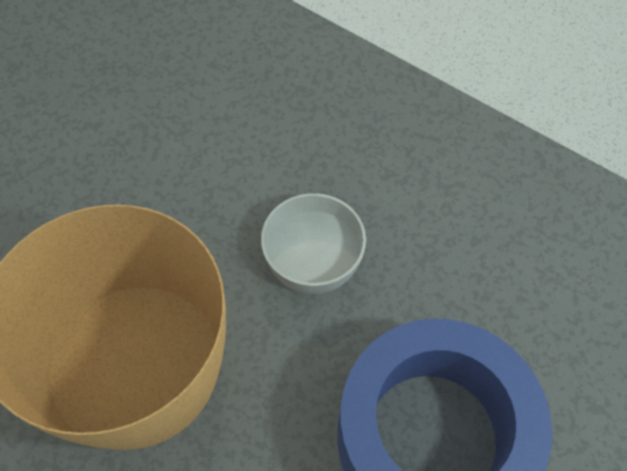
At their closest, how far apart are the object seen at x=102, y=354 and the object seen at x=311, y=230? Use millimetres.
Around 46 millimeters
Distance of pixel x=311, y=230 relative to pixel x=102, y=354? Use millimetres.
Around 159 millimeters
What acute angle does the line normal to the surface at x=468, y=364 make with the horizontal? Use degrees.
Around 0°
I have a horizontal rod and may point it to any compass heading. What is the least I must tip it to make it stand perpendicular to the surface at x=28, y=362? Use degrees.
Around 10°
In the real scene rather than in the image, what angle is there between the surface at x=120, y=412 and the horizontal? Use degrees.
Around 0°
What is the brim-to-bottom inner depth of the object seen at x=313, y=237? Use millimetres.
Around 17 millimeters
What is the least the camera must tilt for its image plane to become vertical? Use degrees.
Around 61°
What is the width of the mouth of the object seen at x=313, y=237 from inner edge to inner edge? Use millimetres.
Around 66 millimeters
